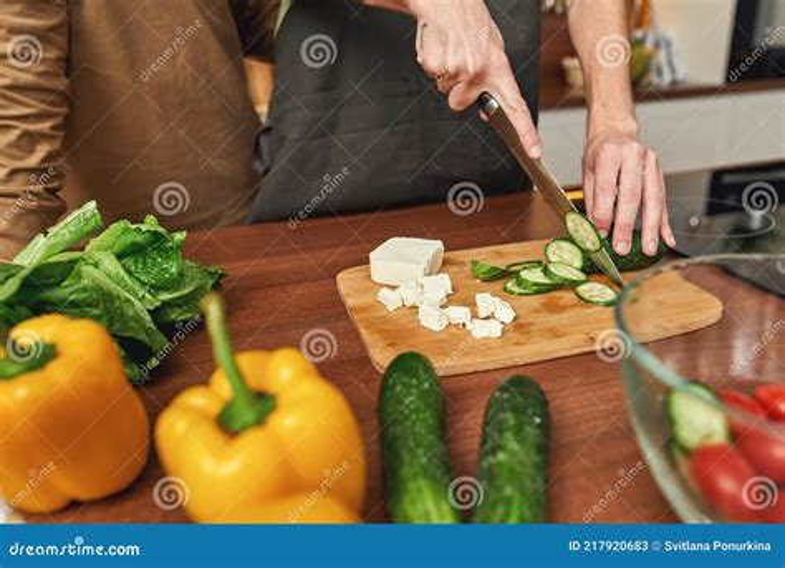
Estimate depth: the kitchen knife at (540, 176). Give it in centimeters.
99.6 centimeters.
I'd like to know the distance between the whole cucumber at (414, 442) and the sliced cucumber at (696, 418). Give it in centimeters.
16.8 centimeters.
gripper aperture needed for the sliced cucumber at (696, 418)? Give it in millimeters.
35 millimeters.
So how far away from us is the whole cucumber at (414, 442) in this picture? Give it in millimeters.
667 millimeters.
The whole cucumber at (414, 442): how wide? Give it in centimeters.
3.7 centimeters.
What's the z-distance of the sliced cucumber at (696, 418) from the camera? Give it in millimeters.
595 millimeters.
